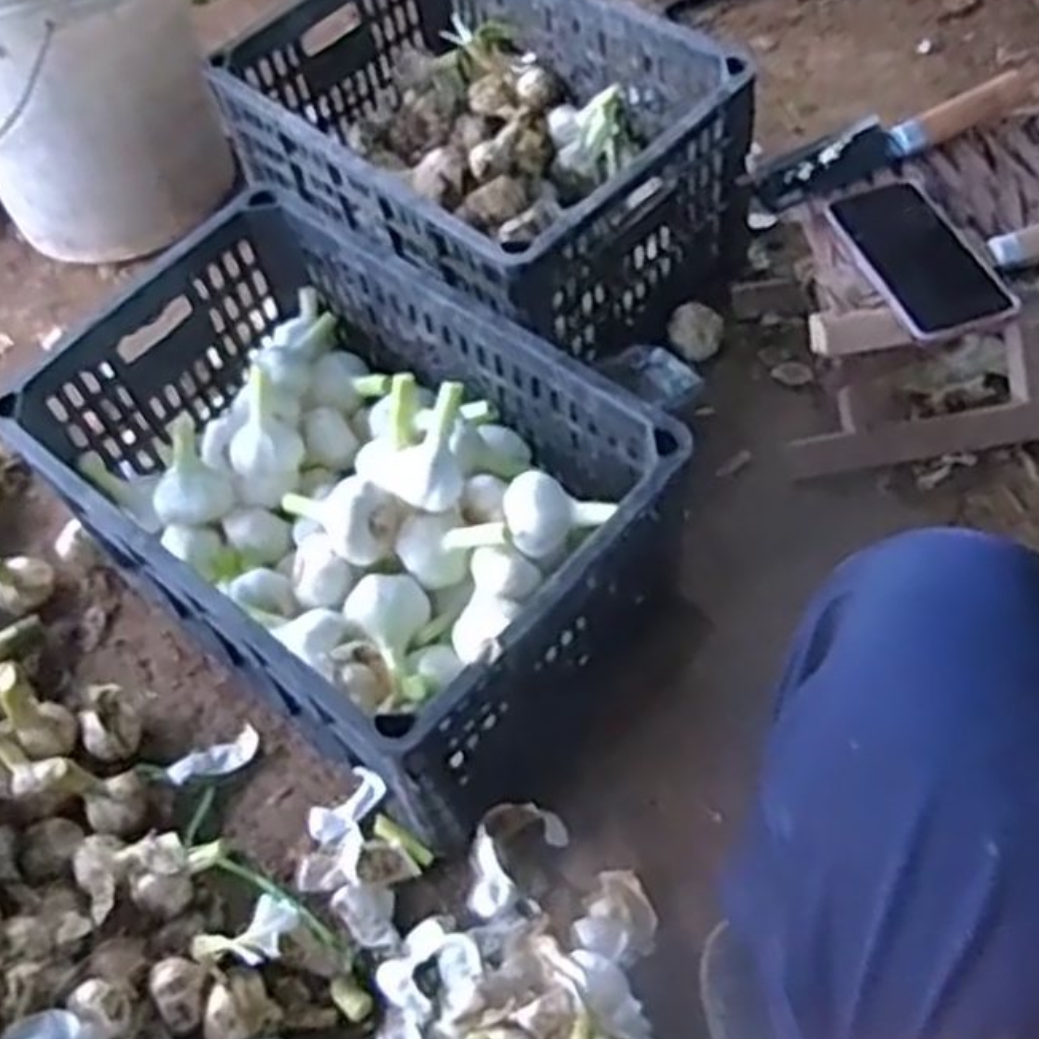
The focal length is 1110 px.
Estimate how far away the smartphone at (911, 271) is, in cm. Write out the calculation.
Edges: (860, 189), (977, 330)
Physical size parallel to the image plane: about 14.1 cm
Size in pixels = sqrt((977 - 860)^2 + (330 - 189)^2) = 183 px
Depth = focal length * physical size / size in pixels = 1110 * 14.1 / 183 = 85.5 cm
